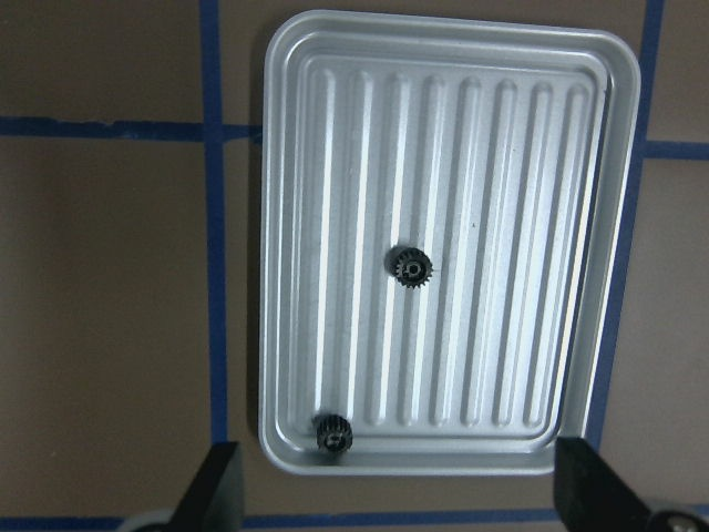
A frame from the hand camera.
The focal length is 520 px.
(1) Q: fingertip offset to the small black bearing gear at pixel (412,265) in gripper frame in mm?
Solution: right 19mm, up 43mm, forward 138mm
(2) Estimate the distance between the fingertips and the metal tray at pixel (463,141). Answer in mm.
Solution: 185mm
